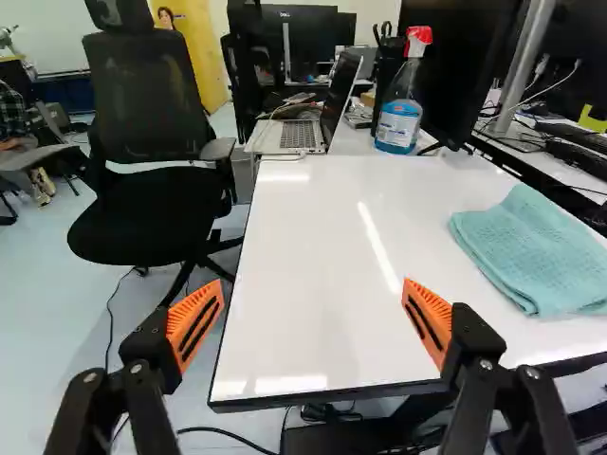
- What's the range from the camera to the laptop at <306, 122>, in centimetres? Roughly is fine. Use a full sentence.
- Seen from the camera, the laptop at <306, 122> lies at a depth of 80 cm.
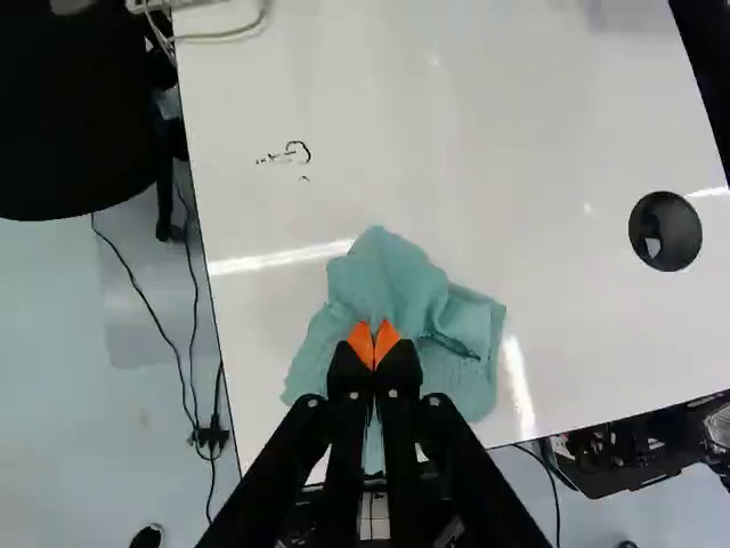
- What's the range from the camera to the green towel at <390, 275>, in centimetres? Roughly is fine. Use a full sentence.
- Seen from the camera, the green towel at <390, 275> lies at a depth of 21 cm.
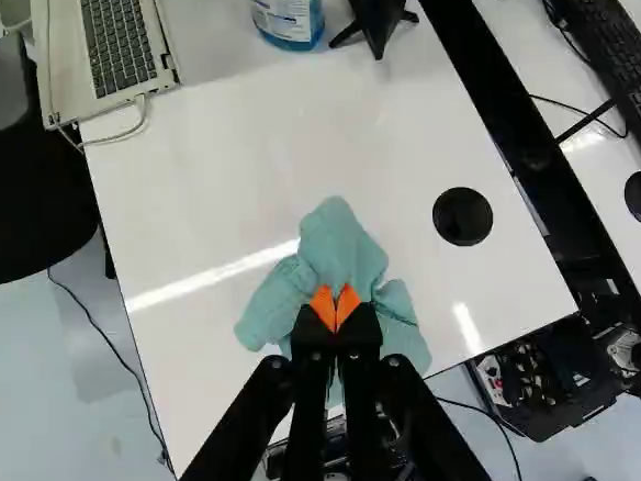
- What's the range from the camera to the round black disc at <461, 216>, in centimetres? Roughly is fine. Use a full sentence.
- Seen from the camera, the round black disc at <461, 216> lies at a depth of 38 cm.
